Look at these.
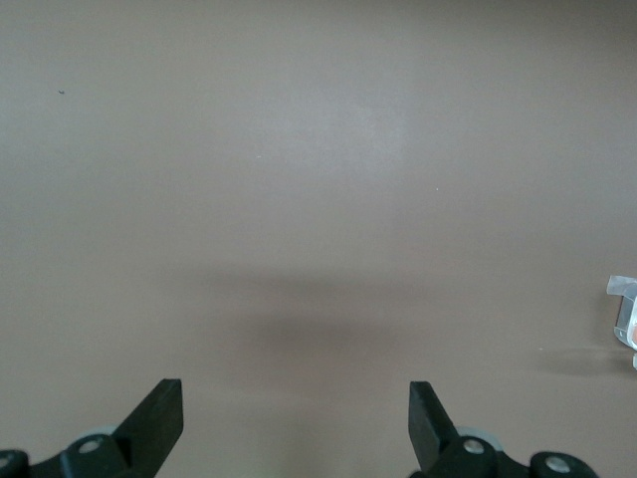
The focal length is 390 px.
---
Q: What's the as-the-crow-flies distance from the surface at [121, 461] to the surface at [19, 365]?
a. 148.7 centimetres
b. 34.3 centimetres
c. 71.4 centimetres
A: c
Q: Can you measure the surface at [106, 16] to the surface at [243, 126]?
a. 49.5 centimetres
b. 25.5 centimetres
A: b
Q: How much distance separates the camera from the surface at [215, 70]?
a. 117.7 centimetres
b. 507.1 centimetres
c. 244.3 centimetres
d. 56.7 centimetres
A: d
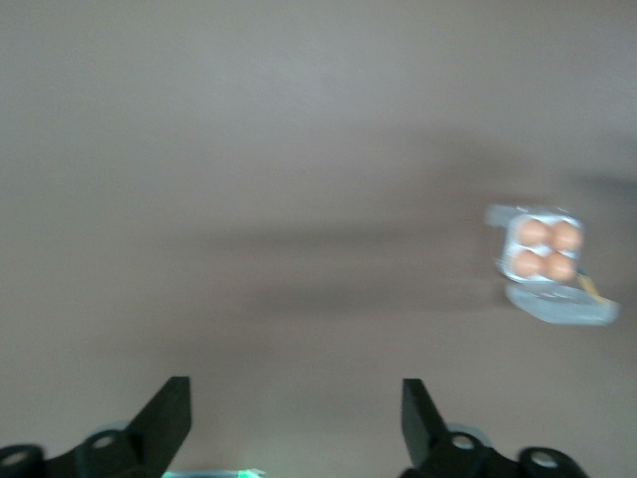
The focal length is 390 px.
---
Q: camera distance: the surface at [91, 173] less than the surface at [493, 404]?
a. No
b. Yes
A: b
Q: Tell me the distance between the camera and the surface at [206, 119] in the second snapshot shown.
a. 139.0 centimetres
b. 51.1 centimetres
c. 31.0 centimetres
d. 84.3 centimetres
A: b
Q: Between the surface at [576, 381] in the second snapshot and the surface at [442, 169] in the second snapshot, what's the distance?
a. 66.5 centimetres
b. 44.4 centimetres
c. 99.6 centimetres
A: b
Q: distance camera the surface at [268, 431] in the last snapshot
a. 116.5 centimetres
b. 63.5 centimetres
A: b
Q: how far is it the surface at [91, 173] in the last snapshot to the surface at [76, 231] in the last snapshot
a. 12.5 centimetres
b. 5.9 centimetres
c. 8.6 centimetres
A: c
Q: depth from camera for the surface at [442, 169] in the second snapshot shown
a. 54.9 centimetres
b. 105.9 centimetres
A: a
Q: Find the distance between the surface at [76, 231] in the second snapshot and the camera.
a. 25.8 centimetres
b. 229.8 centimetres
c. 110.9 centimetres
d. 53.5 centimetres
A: d
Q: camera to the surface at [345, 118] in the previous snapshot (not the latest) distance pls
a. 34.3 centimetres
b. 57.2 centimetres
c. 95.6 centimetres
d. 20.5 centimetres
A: b
